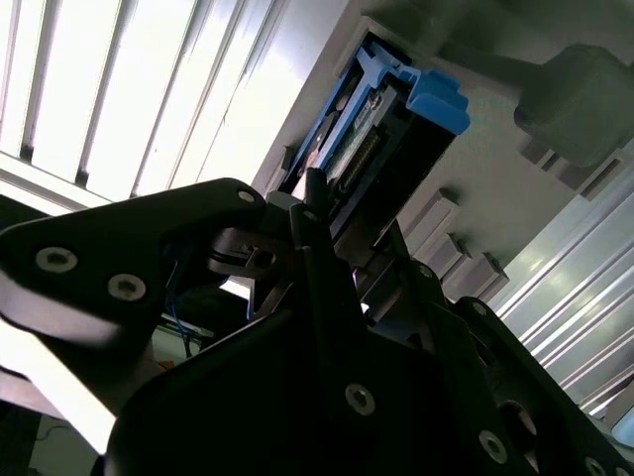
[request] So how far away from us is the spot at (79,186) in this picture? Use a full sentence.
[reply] The camera sees the spot at (79,186) at a depth of 29.3 centimetres.
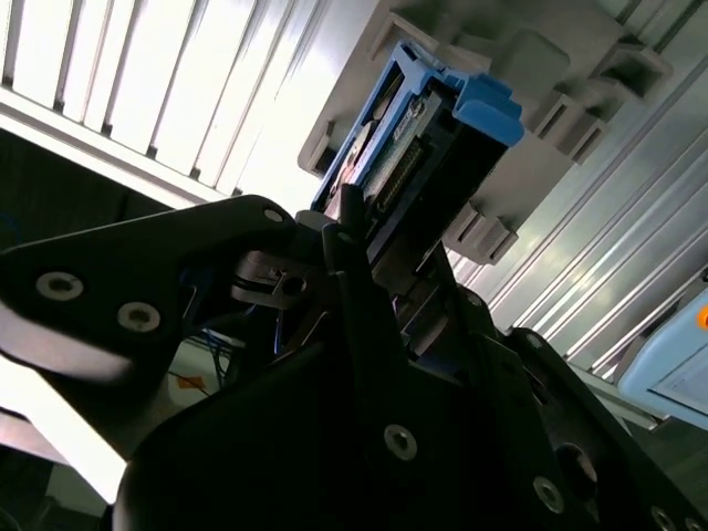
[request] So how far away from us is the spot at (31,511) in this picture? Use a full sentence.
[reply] The camera sees the spot at (31,511) at a depth of 175.9 centimetres.
